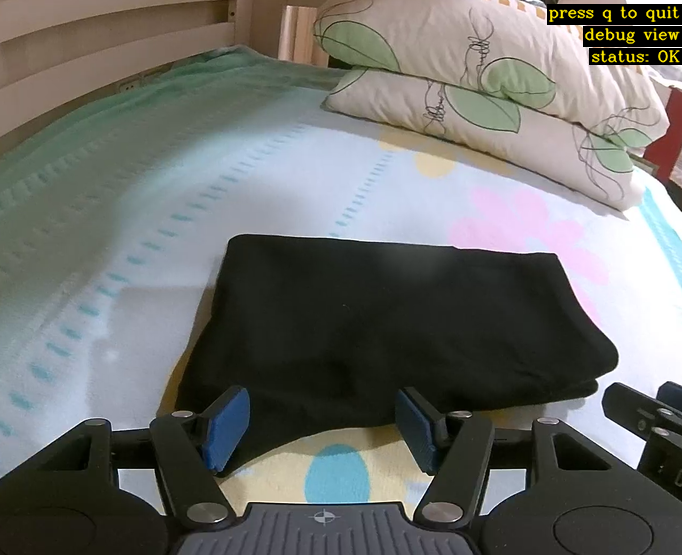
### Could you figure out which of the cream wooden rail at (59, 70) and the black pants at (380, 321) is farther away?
cream wooden rail

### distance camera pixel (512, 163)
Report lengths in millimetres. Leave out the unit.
645

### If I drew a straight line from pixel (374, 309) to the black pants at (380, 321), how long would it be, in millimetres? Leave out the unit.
13

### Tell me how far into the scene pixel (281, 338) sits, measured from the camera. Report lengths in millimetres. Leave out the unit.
265

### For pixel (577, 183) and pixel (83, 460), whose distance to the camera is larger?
pixel (577, 183)

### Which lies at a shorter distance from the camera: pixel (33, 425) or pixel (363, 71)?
pixel (33, 425)

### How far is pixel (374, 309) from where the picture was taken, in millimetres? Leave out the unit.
298

